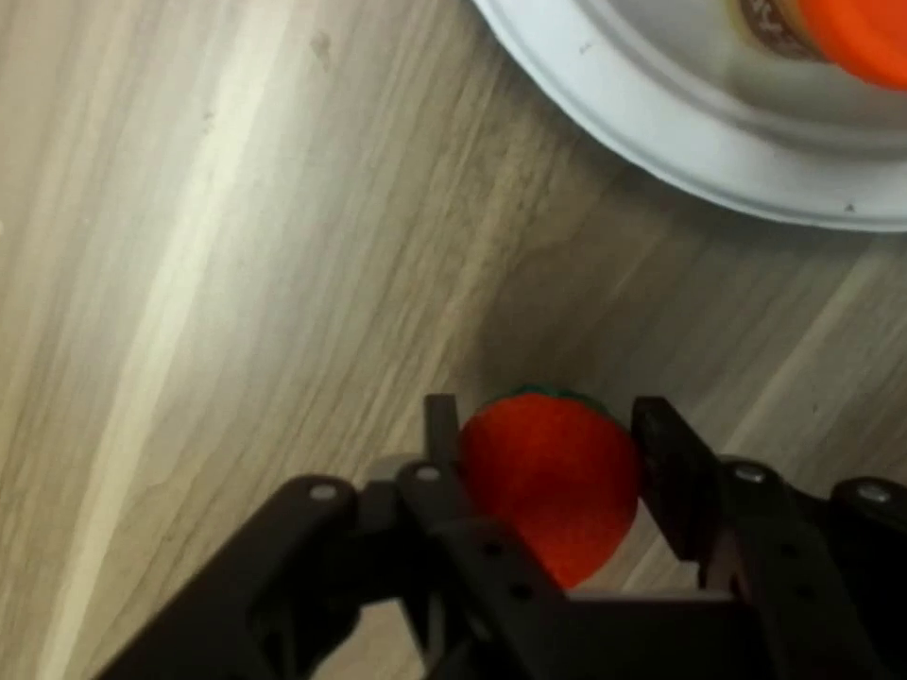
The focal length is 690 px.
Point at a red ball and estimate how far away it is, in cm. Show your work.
Location: (550, 482)
Edge pixels: (486, 406), (623, 538)
Span in the image = √((623 - 486)² + (538 - 406)²) = 190 px
Actual span ≈ 4.2 cm
Distance = focal length × actual span / span in the image = 690 × 4.2 / 190 = 15.3 cm
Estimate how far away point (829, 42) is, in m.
0.108
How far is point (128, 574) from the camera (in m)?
0.227
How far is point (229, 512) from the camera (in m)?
0.215
